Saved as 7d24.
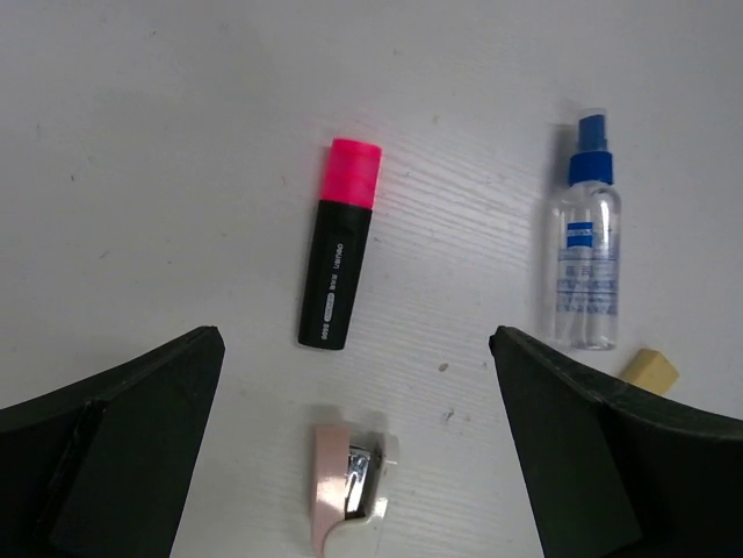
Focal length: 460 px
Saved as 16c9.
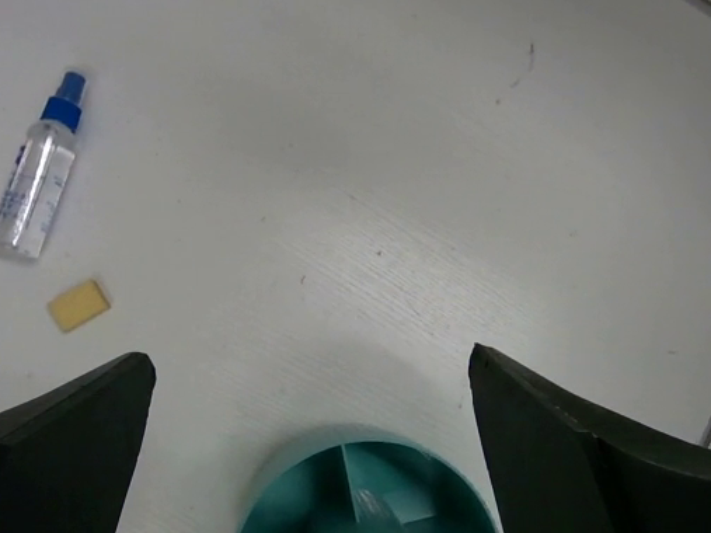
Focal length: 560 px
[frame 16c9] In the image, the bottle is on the left.
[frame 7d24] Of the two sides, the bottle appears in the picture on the right.
